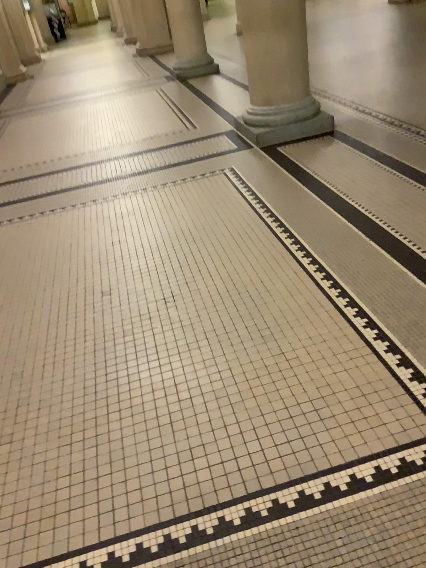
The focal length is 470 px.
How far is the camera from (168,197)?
3.55 meters

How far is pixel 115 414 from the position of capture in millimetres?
1757

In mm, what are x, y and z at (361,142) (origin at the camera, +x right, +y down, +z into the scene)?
(1249, -1134, 3918)

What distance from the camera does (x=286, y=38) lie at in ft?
12.7

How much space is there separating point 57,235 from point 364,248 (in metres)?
2.06

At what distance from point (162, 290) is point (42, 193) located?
7.38 feet

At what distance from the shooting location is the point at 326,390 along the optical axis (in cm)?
169

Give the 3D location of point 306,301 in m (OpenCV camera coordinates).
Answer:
(0.43, 0.11, 2.15)

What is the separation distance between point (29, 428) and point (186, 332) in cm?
74

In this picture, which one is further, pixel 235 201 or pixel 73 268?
pixel 235 201

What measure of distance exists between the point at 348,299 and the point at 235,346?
1.84ft

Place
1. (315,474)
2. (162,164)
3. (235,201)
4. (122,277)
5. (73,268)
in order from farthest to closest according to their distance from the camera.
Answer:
1. (162,164)
2. (235,201)
3. (73,268)
4. (122,277)
5. (315,474)

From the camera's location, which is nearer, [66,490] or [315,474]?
[315,474]

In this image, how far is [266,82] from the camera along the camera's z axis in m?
4.09

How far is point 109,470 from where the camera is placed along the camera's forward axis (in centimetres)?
155

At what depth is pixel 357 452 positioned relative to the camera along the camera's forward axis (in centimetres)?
144

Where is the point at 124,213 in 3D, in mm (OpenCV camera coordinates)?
(-642, -474, 3434)

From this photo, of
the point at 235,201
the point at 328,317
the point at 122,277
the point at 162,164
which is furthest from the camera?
the point at 162,164

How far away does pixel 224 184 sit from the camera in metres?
3.60

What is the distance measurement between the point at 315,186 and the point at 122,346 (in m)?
1.87

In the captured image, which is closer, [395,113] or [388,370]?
[388,370]

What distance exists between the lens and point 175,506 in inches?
55.2

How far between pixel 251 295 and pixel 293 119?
8.18 ft
